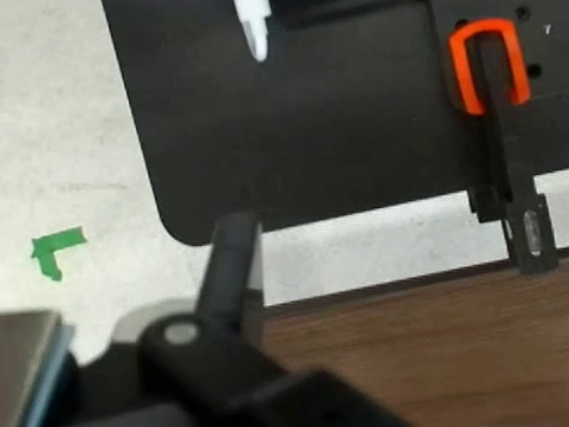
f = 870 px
I need the depth offset of the point at (x=62, y=49) relative to the point at (x=308, y=97), please. Give it in cm. Use a full sentence.
Answer: Measured from the camera, the point at (x=62, y=49) sits behind the point at (x=308, y=97) by 76.2 centimeters.
Find the depth of the point at (x=127, y=421). Give it in cm. Use a full sentence.
Answer: From where the picture was taken, the point at (x=127, y=421) is about 11.5 centimeters away.
From the viewpoint of this shot, is the point at (x=183, y=91) under 90 centimeters away?
Answer: yep
Camera-to-point at (x=175, y=402) range? Give it in cm. Use a full sentence.
Answer: Seen from the camera, the point at (x=175, y=402) lies at a depth of 11.1 centimeters.
How far does the point at (x=165, y=109) lie from the point of view of this shot? Give it in cm. Use a full sentence.
Answer: In this image, the depth of the point at (x=165, y=109) is roughly 41.6 centimeters.
Tell me the distance between the point at (x=344, y=309) and the point at (x=165, y=109). Give it in cm. Use a full sentence.
Answer: The distance separating the point at (x=344, y=309) and the point at (x=165, y=109) is roughly 13.4 centimeters.
